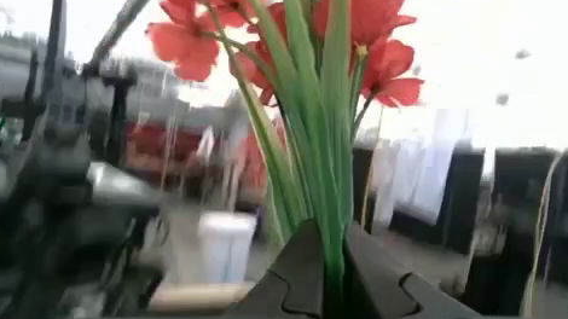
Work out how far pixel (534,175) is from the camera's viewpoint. ~103.3 in
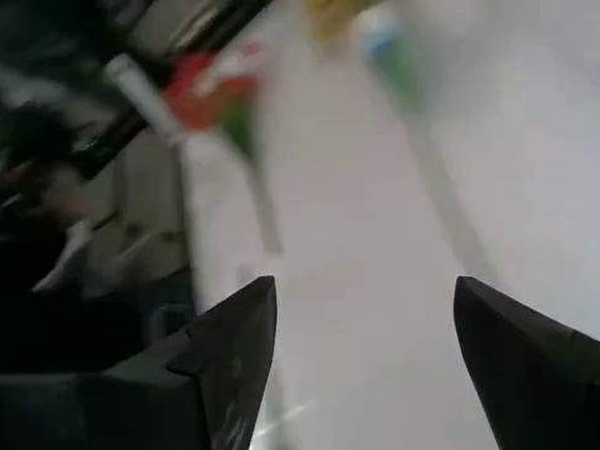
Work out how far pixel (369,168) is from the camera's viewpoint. ~15.5 in
